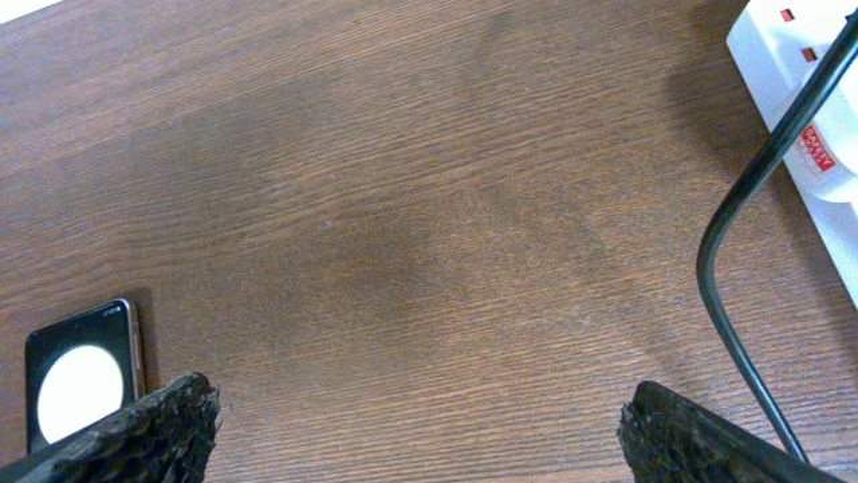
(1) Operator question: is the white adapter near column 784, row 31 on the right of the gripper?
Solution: Yes.
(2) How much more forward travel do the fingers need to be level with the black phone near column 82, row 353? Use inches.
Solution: 4.8 in.
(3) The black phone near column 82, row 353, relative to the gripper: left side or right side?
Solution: Left.
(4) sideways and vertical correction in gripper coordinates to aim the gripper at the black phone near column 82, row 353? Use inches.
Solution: Left by 7.7 in, down by 3.5 in.
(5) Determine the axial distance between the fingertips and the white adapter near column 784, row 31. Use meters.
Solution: 0.143 m.
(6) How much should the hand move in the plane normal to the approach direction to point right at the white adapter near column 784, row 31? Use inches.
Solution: Right by 6.3 in, up by 3.0 in.
